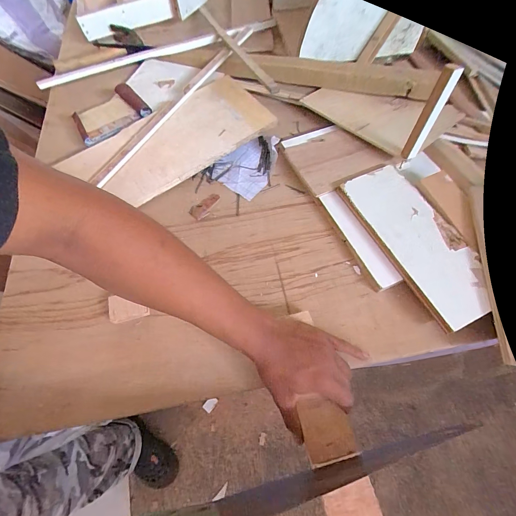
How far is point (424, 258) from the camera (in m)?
0.439
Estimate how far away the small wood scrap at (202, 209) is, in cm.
52.1
